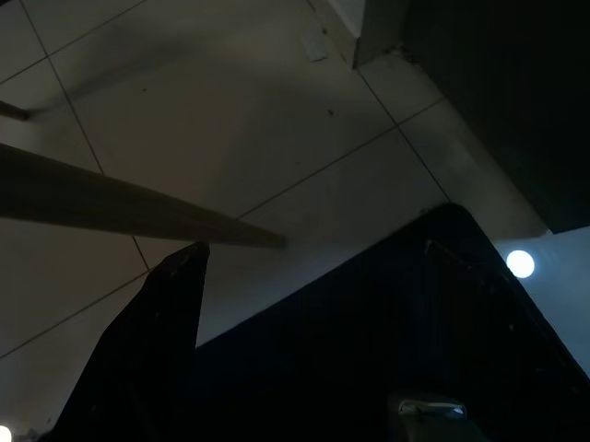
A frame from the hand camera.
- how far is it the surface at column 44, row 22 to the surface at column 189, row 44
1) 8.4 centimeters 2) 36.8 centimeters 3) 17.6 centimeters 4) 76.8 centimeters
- 2
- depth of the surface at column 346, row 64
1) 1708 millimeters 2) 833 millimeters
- 2
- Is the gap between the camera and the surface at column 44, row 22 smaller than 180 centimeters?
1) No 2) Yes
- 2
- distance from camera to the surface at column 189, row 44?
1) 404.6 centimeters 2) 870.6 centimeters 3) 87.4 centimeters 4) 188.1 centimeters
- 3
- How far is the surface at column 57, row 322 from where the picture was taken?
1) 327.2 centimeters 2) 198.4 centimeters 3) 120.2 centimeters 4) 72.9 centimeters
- 4
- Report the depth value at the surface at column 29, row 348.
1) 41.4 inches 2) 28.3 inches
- 2
